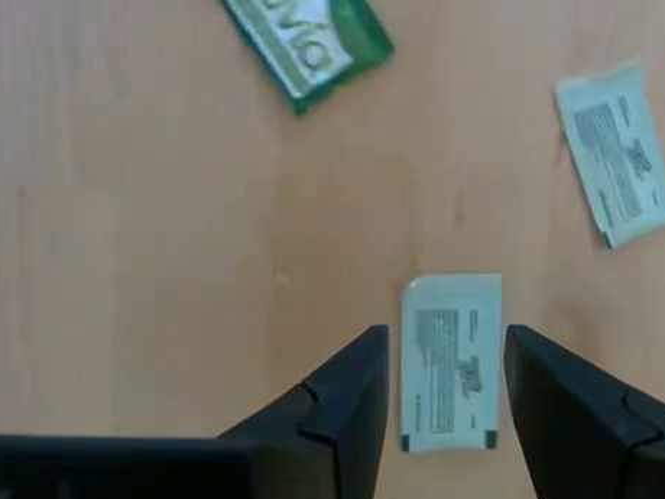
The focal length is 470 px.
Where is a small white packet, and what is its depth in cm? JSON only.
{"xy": [451, 303], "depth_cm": 16.0}
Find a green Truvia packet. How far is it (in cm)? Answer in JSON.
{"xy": [320, 42], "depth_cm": 14.5}
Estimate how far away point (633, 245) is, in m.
0.174
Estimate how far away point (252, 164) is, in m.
0.145
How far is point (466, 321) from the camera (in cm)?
16.2
